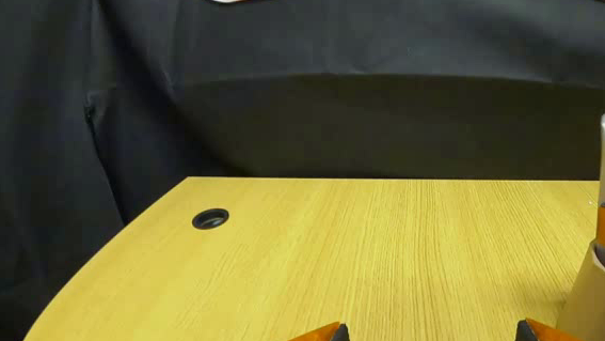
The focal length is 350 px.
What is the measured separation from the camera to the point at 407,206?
442mm

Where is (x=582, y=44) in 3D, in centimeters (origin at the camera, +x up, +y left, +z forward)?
(22.9, -38.2, 34.5)

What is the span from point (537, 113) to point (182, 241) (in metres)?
0.546

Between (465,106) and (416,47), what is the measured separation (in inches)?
4.86

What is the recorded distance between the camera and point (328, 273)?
1.090 ft

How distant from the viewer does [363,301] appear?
283 mm

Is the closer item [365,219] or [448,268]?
[448,268]

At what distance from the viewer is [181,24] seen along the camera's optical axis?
538mm

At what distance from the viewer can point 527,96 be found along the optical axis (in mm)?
410

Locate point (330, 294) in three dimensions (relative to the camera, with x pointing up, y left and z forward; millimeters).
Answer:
(-129, -19, 300)

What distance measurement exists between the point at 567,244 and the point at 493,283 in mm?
126

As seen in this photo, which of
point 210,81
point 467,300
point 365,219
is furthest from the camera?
point 210,81

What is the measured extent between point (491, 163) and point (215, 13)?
0.539 m

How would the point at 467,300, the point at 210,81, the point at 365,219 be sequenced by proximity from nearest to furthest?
the point at 467,300
the point at 365,219
the point at 210,81

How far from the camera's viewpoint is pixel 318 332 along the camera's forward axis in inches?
5.46

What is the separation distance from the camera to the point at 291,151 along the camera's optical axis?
1.883 ft

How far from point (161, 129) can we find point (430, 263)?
56.7 centimetres

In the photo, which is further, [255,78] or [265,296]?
[255,78]

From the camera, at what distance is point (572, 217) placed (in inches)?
13.49

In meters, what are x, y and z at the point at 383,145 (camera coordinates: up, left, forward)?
(0.044, -0.125, 0.520)

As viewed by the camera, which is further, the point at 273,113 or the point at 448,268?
the point at 273,113

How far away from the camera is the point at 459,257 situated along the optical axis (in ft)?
1.053

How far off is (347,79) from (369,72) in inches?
1.40
